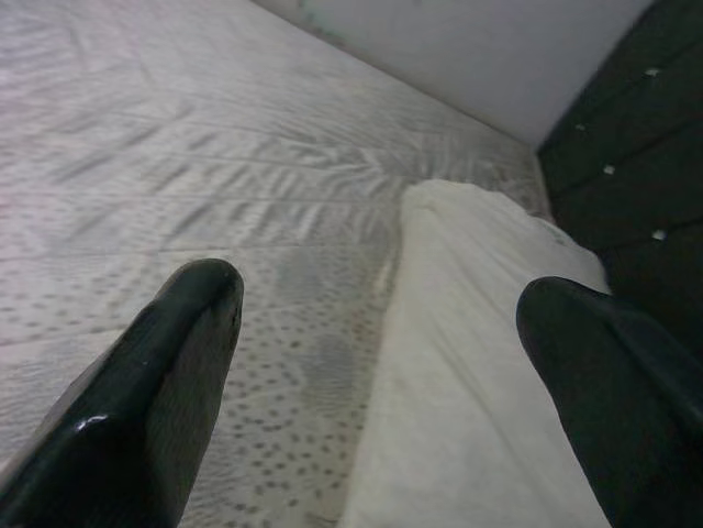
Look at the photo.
Estimate how far from the lens the shared pillow at (461, 331) is. In centimeters, please.
Answer:
about 41.7 cm
Estimate how far from the lens pixel (11, 279) is. In centimeters, please.
Answer:
about 42.8 cm
Estimate how far from the lens pixel (536, 296) is. In centimeters, please.
Answer:
about 10.0 cm
Estimate how far from the lens pixel (646, 248) is. In centimeters, please.
Answer:
about 76.6 cm
